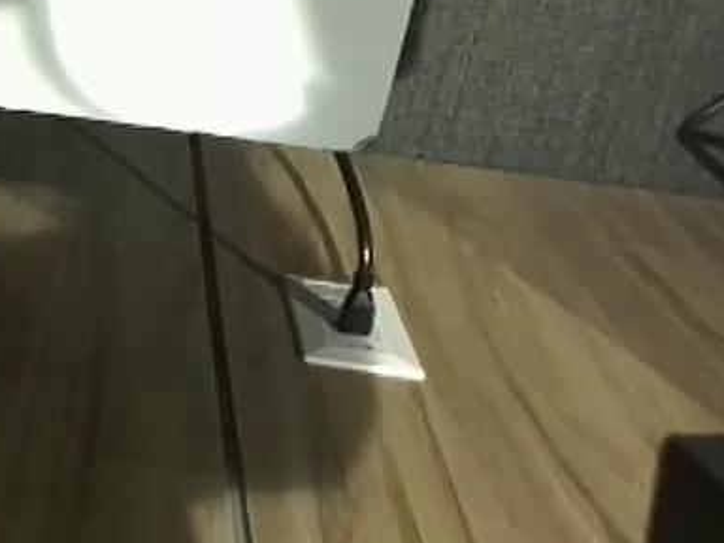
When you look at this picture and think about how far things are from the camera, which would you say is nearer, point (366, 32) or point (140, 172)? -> point (366, 32)
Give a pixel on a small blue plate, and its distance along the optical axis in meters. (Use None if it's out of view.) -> None
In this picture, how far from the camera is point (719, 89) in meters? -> ~1.44m
